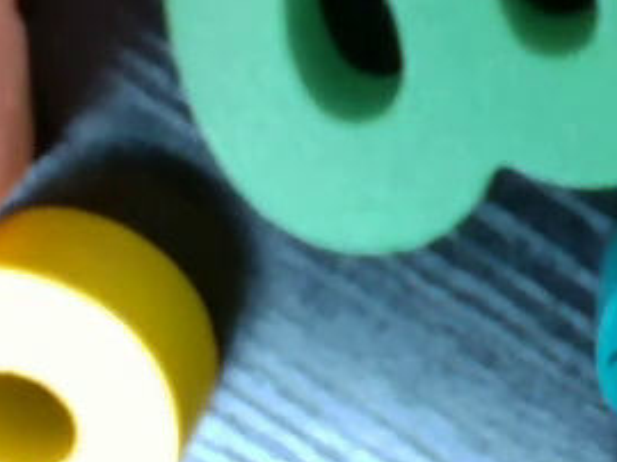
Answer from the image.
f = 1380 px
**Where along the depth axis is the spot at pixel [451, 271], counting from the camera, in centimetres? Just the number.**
10

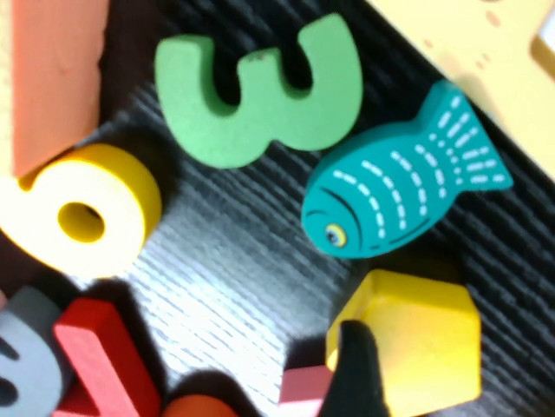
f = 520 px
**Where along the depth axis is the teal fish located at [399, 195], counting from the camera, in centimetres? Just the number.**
9

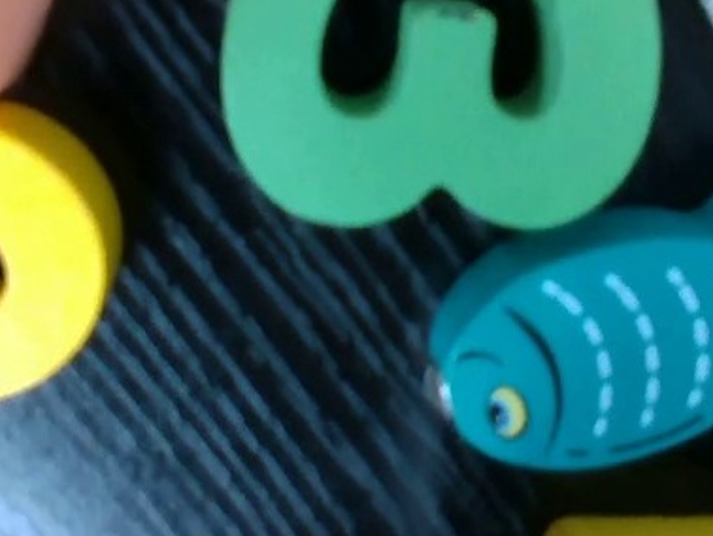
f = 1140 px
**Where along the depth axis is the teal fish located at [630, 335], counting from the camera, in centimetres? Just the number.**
10

